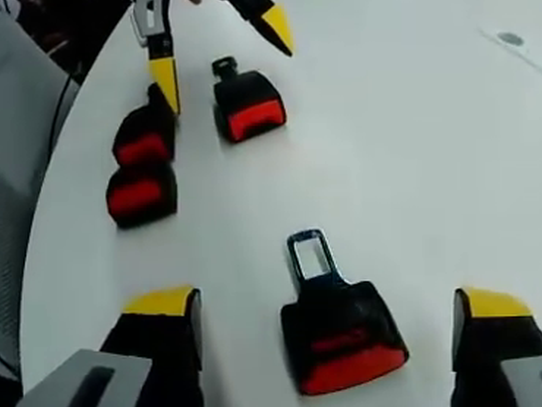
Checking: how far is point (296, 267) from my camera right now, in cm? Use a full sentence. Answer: From the lens, point (296, 267) is about 16.6 centimetres away.
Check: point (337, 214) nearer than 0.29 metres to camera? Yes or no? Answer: yes
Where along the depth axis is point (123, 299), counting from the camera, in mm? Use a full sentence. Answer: Point (123, 299) has a depth from the camera of 180 millimetres.
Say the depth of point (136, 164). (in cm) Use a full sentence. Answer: The depth of point (136, 164) is 21.8 centimetres.
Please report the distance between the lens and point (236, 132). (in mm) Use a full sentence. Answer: In camera coordinates, point (236, 132) has a depth of 235 millimetres.
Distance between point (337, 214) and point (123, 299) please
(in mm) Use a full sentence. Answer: A string stretched from point (337, 214) to point (123, 299) would measure 149 millimetres.
